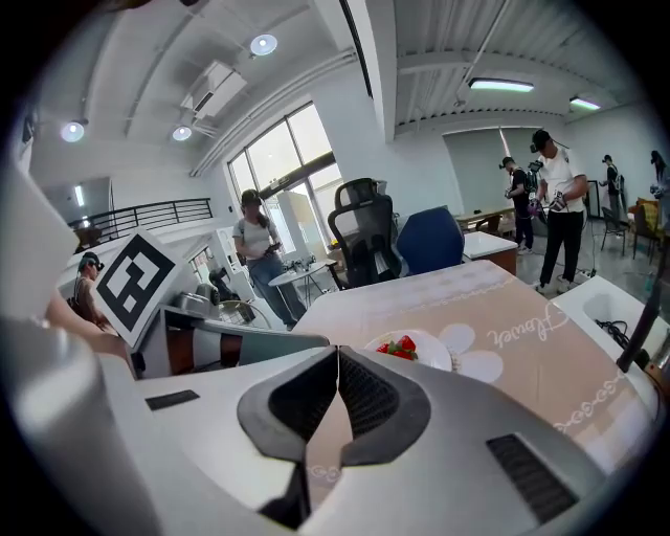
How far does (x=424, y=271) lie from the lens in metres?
0.951

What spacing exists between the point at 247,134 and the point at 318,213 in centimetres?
324.5

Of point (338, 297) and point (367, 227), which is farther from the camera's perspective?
point (367, 227)

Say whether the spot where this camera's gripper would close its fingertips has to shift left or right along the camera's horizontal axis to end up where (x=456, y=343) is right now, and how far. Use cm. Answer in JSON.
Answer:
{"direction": "right", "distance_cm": 20.5}

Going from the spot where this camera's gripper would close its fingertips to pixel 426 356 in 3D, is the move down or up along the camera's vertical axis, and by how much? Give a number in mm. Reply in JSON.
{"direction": "down", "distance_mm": 90}

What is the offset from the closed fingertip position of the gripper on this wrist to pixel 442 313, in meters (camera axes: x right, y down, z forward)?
(0.227, 0.041, 0.187)

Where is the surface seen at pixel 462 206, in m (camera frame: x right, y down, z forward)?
(2.675, -1.349, 2.769)

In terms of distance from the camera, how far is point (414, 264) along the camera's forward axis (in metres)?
0.994

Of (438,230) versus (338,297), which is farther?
(438,230)

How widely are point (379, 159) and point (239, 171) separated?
170.92 inches

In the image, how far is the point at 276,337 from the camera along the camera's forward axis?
104 mm

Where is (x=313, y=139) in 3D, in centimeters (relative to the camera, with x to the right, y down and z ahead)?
(-63.4, -333.8, 338.4)

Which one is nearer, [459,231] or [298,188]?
[459,231]

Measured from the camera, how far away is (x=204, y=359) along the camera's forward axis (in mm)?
77

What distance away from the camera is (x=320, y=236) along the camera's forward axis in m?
3.940

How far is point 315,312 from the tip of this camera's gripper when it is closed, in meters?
0.411

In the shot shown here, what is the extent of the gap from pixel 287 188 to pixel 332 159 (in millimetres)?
1477

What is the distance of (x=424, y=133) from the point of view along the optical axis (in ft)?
8.121

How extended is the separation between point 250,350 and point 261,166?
18.004 feet

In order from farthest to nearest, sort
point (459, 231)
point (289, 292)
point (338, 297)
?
point (289, 292) > point (459, 231) > point (338, 297)

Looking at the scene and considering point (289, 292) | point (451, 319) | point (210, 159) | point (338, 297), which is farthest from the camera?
point (210, 159)

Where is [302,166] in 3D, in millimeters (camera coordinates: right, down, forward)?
(-945, -2676, 3664)

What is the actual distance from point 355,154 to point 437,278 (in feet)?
11.941

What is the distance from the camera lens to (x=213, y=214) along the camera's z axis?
14.431ft

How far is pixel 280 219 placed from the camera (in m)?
4.425

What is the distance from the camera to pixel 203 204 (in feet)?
13.473

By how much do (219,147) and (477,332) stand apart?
240.87 inches
